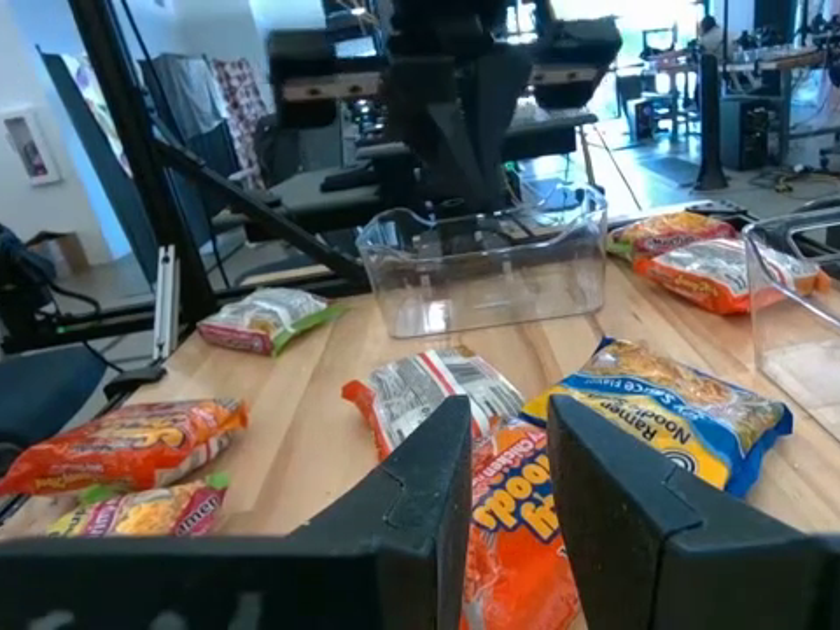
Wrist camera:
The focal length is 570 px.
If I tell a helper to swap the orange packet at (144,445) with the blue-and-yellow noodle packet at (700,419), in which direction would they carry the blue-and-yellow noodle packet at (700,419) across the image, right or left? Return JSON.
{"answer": "left"}
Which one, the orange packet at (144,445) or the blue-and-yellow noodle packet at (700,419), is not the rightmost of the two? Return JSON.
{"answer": "the orange packet"}
